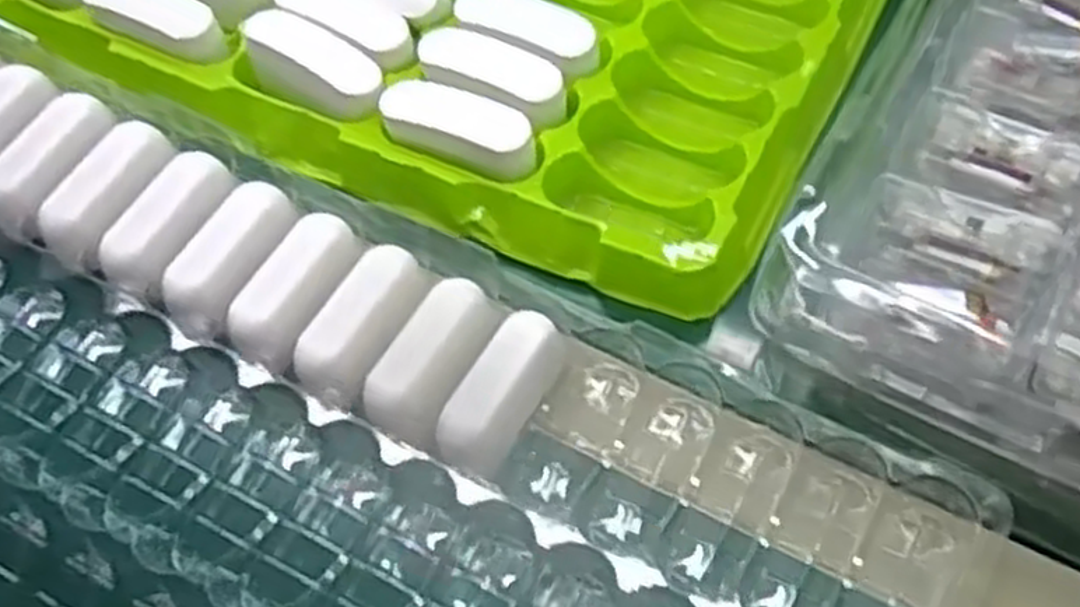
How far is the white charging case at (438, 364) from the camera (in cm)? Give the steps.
Opposite edges: (471, 282), (386, 434)
Physical span ≈ 6.4 cm
Span in the image = √((471 - 386)² + (434 - 282)²) = 174 px
Focal length ≈ 1040 px
Depth = focal length × physical span / span in the image = 1040 × 6.4 / 174 = 38.3 cm
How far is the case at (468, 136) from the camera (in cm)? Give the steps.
Opposite edges: (379, 99), (537, 156)
Physical span ≈ 6.8 cm
Span in the image = √((537 - 379)² + (156 - 99)²) = 168 px
Depth = focal length × physical span / span in the image = 1040 × 6.8 / 168 = 42.1 cm
